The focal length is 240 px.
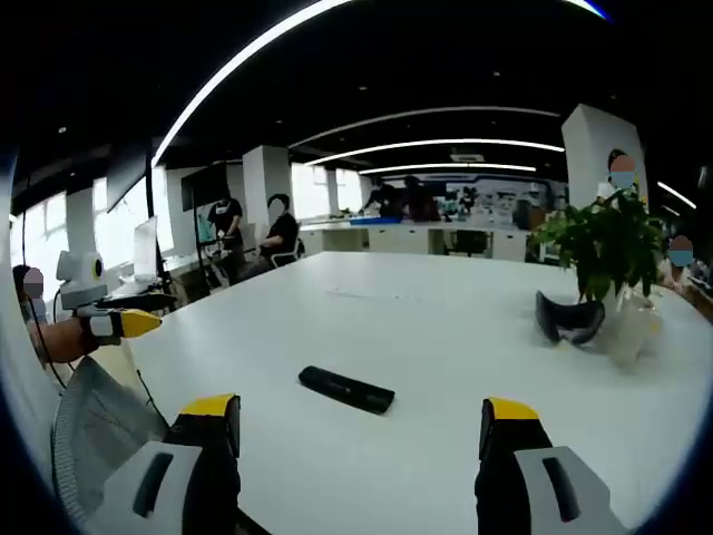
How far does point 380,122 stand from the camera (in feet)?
10.668

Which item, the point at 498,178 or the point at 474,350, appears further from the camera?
the point at 498,178

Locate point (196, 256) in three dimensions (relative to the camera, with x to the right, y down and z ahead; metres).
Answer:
(-1.701, -0.308, 2.033)

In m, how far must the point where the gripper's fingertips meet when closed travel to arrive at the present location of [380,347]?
0.307

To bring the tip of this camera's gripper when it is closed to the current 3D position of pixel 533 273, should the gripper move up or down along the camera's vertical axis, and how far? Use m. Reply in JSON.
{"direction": "up", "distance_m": 0.105}

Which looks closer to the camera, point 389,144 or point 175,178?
point 175,178

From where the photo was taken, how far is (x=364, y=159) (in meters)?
5.235

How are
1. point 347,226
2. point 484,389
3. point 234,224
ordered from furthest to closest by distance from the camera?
point 347,226, point 234,224, point 484,389

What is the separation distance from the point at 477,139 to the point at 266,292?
4.872 metres

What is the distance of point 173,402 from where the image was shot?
0.879 feet

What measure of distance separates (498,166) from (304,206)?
4790 mm

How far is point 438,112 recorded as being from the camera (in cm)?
275.1

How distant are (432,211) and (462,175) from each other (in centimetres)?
263.5

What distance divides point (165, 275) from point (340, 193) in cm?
521.1

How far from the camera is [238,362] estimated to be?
0.395 meters

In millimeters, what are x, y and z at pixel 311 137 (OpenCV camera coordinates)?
(-862, -2712, 3612)

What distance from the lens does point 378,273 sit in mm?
880

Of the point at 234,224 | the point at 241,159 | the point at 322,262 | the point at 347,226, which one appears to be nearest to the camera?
the point at 322,262

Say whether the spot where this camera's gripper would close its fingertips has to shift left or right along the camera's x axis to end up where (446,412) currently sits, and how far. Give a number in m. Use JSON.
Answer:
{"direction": "right", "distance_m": 0.103}

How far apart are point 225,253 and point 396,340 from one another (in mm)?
2252

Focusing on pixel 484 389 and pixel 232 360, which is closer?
pixel 484 389

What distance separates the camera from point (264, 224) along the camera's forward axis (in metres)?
3.871

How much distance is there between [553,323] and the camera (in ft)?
1.111

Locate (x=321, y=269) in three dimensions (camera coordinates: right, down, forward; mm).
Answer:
(-162, -74, 1016)

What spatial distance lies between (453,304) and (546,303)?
0.248 metres

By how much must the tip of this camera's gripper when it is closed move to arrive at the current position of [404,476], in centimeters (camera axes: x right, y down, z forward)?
(3.7, 14.4, 5.5)

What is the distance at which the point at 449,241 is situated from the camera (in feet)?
11.642
